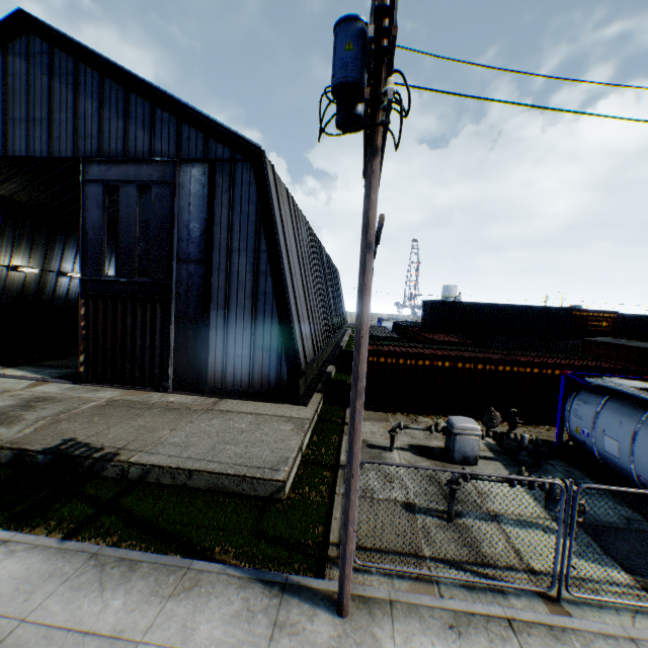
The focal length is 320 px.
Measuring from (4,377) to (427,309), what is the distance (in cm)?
2887

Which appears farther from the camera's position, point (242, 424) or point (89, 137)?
point (89, 137)

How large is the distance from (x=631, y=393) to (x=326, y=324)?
19.7 metres

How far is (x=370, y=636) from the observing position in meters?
4.94

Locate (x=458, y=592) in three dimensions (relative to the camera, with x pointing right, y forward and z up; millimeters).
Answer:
(2404, 5805, -4816)

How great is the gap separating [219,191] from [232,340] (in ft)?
21.9

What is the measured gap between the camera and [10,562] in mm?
5875

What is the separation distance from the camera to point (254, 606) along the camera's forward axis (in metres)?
5.30

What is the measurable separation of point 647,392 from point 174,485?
1447 centimetres

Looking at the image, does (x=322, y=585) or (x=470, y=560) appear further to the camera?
(x=470, y=560)

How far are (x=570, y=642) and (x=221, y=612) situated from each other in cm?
549

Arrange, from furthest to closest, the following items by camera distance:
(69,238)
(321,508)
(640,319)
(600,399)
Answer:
(640,319)
(69,238)
(600,399)
(321,508)

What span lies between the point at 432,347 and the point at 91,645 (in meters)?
16.2

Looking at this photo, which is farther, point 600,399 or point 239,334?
point 239,334

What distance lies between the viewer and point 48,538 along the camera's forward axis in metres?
6.50

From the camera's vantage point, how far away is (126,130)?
14773 millimetres

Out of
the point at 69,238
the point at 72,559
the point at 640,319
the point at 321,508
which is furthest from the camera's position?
the point at 640,319

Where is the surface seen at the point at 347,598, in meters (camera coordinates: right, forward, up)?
(0.38, 5.22, -4.43)

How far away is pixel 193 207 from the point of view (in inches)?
575

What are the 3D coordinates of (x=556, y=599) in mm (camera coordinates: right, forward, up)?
(4132, 5762, -4906)

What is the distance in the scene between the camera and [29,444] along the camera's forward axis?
364 inches

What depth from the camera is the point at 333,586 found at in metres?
5.77

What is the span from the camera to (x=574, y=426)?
1146cm
